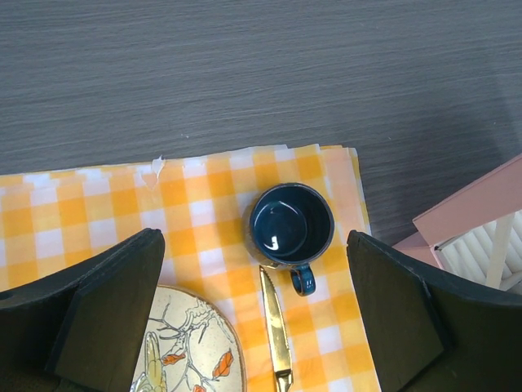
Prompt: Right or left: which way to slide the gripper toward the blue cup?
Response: The answer is right.

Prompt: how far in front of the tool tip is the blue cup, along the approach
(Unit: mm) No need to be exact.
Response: 120 millimetres along the approach axis.

